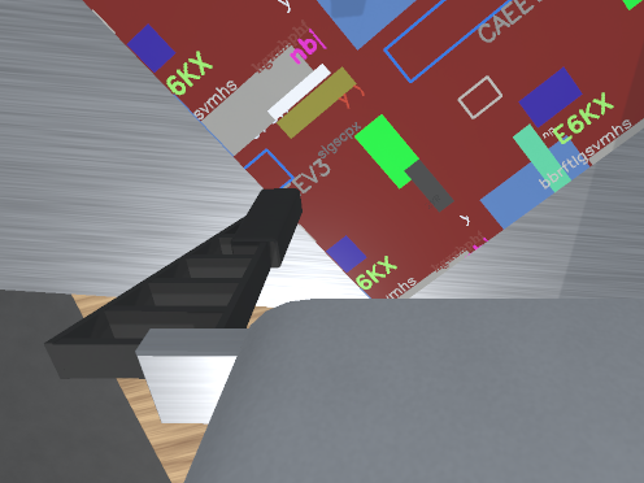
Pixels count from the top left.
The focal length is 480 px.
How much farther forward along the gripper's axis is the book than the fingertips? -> Around 6.8 centimeters
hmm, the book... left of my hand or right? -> Left
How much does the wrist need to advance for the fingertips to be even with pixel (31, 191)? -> Around 5.9 centimeters
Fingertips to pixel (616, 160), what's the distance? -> Around 10.8 centimeters
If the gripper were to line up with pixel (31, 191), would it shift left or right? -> Left
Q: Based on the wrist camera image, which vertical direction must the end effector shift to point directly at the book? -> Up
